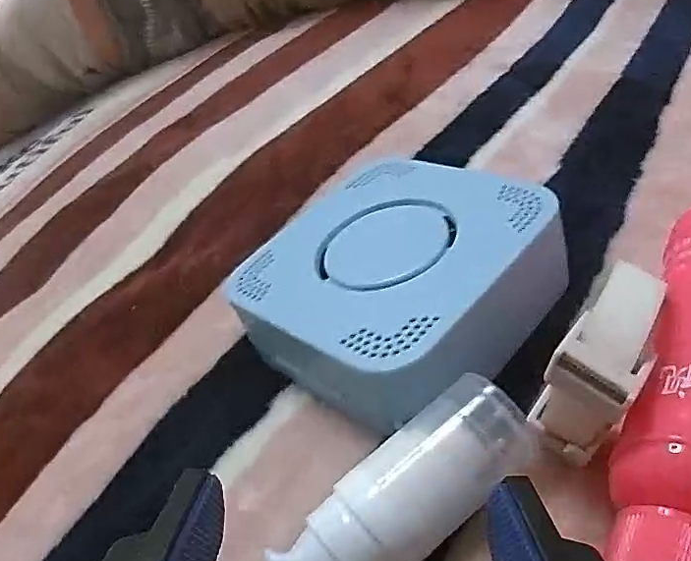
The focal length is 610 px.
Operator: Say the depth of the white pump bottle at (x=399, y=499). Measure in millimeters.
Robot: Around 112 millimeters
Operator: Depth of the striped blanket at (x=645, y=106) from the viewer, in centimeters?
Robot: Around 23.4 centimeters
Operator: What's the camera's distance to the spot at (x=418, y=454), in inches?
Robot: Around 4.5 inches
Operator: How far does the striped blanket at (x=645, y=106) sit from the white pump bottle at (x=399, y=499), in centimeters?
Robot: Around 20.9 centimeters
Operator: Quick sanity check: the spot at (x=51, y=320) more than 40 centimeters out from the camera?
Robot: No
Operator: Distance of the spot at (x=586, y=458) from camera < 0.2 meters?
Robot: Yes
